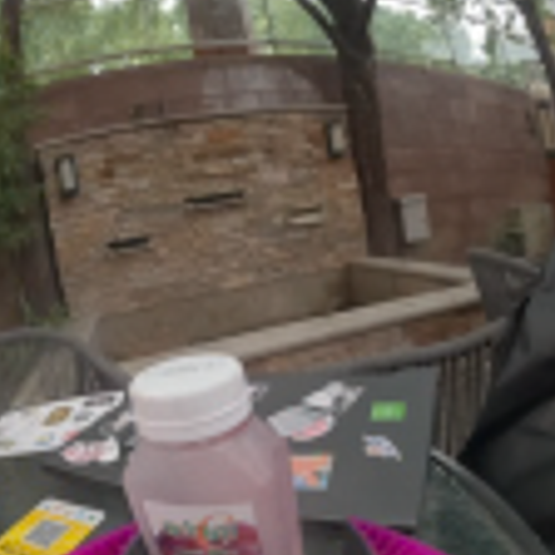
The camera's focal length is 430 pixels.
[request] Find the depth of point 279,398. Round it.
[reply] approx. 0.4 metres
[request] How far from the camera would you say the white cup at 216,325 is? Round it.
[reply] I don't see a white cup.
